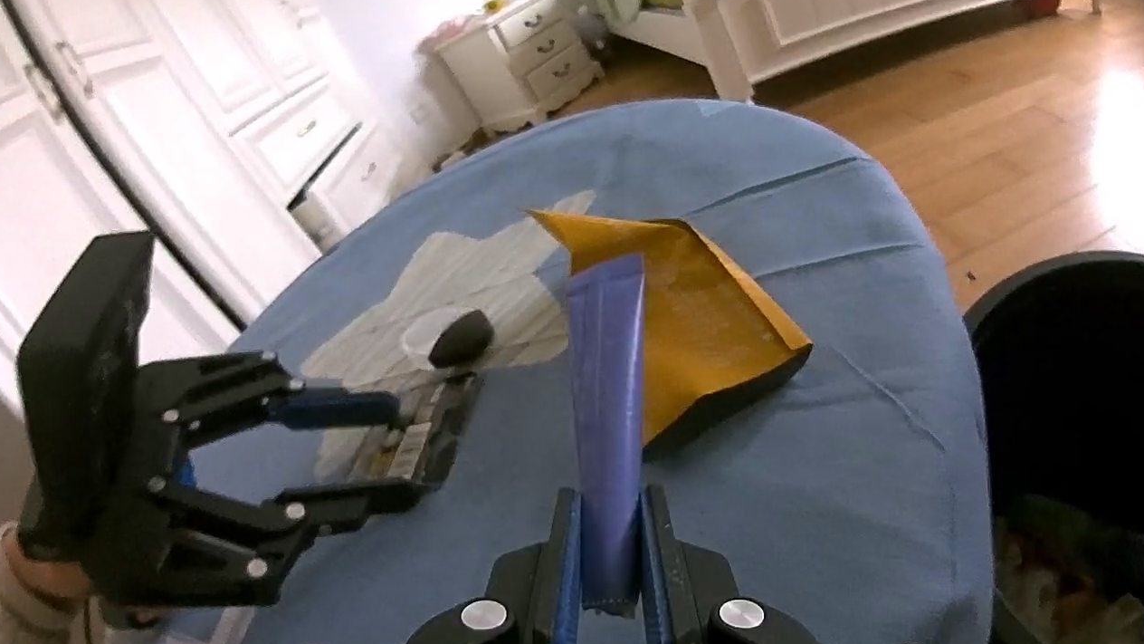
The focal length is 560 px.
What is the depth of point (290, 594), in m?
0.219
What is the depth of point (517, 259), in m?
0.319
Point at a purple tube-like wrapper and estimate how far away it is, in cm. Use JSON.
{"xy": [609, 406], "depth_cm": 11.6}
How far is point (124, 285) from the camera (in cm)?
12.7
